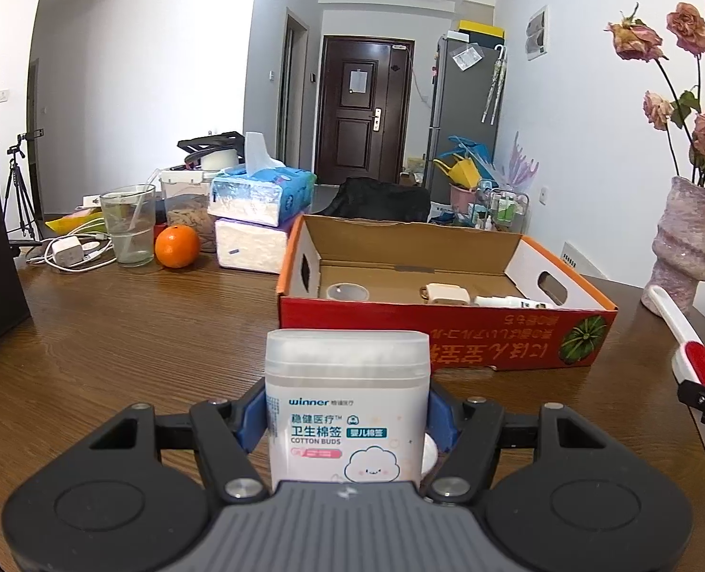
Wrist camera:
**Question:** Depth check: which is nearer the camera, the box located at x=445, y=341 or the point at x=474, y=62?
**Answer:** The nearer one is the box located at x=445, y=341.

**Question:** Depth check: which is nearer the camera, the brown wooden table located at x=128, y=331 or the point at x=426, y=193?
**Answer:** The nearer one is the brown wooden table located at x=128, y=331.

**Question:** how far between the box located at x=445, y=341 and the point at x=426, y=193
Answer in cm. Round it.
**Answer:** Just about 146 cm.

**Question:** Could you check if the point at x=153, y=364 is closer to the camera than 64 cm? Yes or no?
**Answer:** Yes

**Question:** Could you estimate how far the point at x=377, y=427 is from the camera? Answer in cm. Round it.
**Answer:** Depth: 12 cm.

